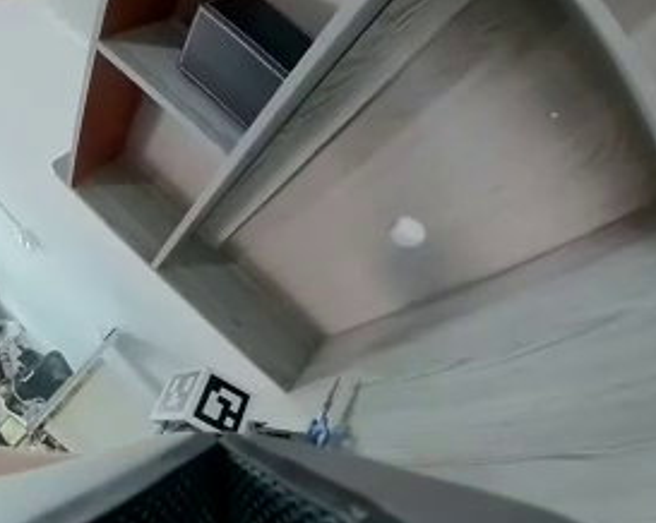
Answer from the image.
What's the camera depth reading for point (553,375)? No need to be exact.
Answer: Measured from the camera, point (553,375) is 29 centimeters away.
Measure the straight-line distance from the black box at (255,56) to point (553,375). No need to be exact.
Answer: Measured in 3D, the distance from the black box at (255,56) to point (553,375) is 37 centimeters.
Let me know the depth of the black box at (255,56). No need to be exact.
Answer: The black box at (255,56) is at a depth of 30 centimeters.
How much deeper does point (291,293) sit in the image than point (544,193)? No need to be exact.
Answer: The camera's distance to point (291,293) is greater than its distance to point (544,193) by 23 centimeters.
How much distance separates the camera from point (147,56)? No need to be exact.
Answer: The distance from the camera to point (147,56) is 32 centimeters.
Let me check the distance from point (251,325) to point (147,56). No need to be exact.
Answer: The vector from point (251,325) to point (147,56) has a length of 41 centimeters.
